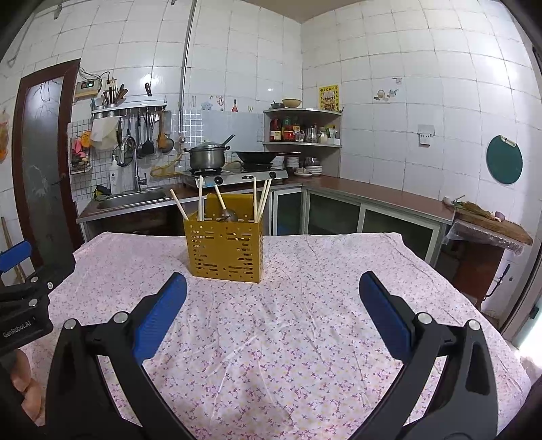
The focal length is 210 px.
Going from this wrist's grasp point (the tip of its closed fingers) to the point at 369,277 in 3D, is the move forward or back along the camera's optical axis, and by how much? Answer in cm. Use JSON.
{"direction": "back", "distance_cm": 3.4}

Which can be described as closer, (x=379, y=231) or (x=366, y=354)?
(x=366, y=354)

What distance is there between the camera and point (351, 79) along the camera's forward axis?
156.9cm

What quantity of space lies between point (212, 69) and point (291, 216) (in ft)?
4.750

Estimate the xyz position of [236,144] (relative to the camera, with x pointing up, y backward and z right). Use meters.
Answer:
(0.649, -1.808, -0.307)

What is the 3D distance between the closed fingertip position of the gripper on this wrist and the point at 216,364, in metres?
0.201

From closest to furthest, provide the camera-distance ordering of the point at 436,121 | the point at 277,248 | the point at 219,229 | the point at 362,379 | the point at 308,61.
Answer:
the point at 362,379, the point at 219,229, the point at 277,248, the point at 436,121, the point at 308,61

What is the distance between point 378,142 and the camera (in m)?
1.551

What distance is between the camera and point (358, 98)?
1.581m

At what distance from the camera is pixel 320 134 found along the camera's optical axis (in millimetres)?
1803

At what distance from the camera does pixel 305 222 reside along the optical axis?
1657mm

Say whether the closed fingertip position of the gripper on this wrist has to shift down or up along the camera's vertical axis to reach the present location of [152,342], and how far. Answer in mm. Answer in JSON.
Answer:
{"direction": "down", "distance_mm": 17}

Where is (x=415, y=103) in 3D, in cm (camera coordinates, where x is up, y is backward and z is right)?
(88.3, -118.2, 113.8)

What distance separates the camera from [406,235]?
39.89 inches

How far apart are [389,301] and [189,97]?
1.807m

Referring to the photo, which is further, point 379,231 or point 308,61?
point 308,61

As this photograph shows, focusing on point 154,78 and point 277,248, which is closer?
point 277,248

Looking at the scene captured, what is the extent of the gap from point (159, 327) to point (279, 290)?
1.107 feet

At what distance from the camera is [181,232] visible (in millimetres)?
1175

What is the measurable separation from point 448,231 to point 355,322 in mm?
970

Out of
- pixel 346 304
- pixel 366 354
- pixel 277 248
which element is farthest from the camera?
pixel 277 248

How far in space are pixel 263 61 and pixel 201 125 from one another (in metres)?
0.959

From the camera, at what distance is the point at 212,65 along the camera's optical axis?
142.9 centimetres

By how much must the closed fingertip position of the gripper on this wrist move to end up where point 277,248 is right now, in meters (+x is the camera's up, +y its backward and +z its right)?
(-0.052, -0.429, 0.018)

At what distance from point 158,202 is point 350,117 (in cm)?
174.4

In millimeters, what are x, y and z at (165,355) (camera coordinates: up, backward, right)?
(-200, -220, -151)

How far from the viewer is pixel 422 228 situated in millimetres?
916
